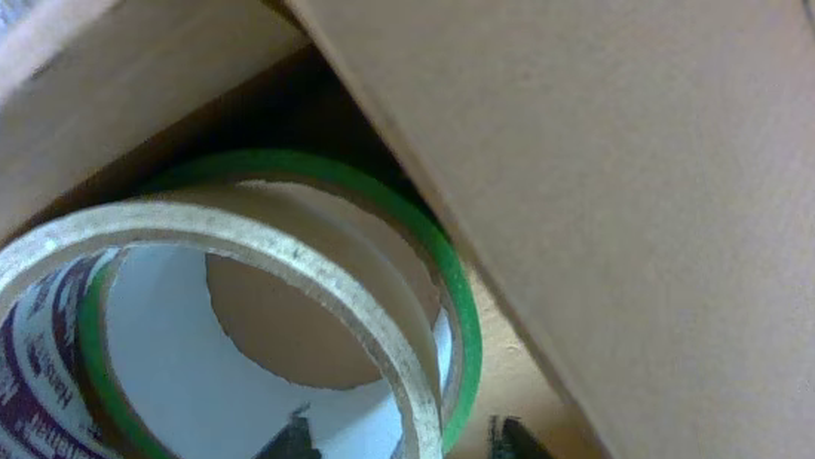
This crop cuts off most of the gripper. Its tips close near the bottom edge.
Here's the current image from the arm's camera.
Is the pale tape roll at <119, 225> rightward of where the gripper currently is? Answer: no
